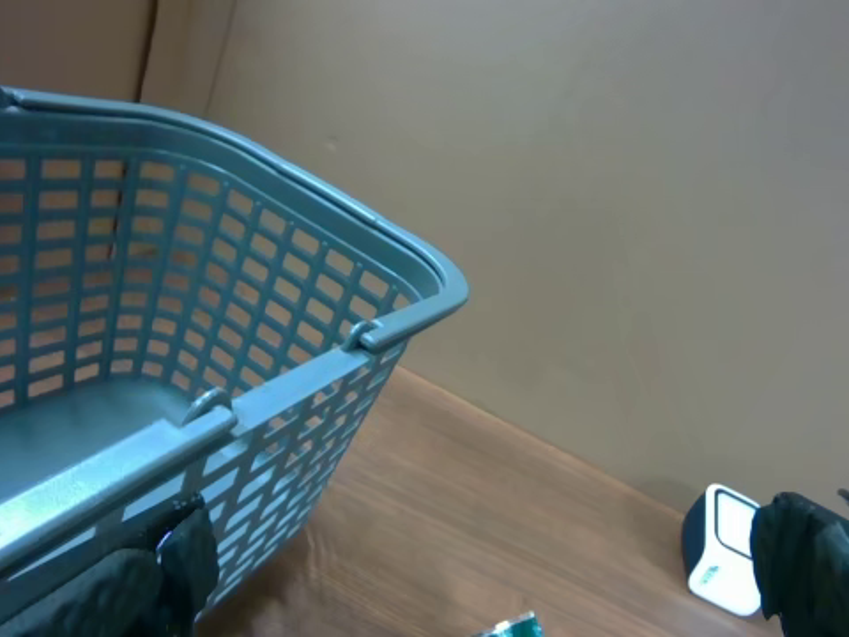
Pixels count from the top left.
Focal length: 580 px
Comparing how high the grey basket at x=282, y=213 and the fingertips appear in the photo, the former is higher.
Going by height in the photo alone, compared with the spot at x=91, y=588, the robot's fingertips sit higher.
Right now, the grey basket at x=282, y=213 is 439 mm from the gripper tips.
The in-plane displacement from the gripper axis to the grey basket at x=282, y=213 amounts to 175 mm left and 57 mm down.
